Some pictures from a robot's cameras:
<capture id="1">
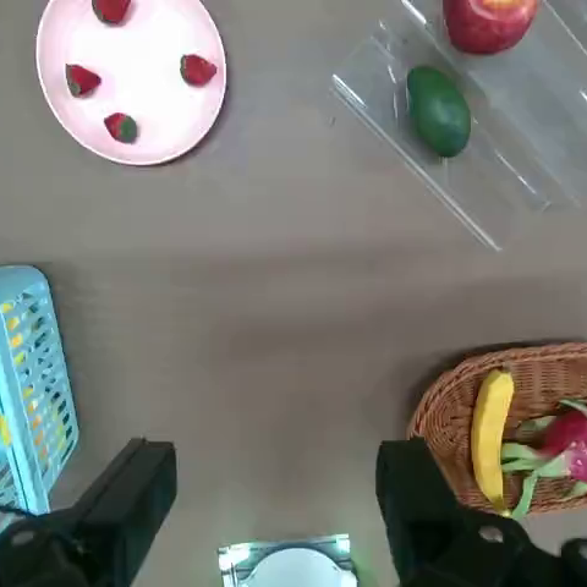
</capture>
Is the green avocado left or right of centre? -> right
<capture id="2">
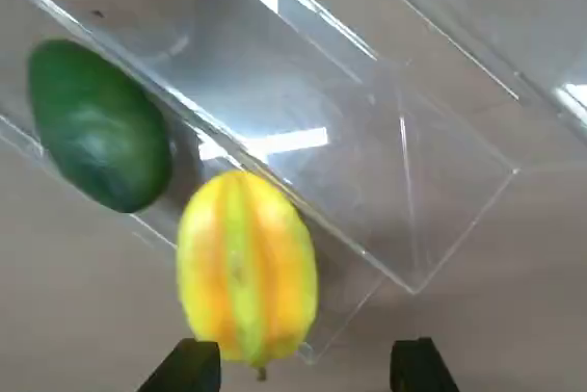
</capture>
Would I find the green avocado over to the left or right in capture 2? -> left
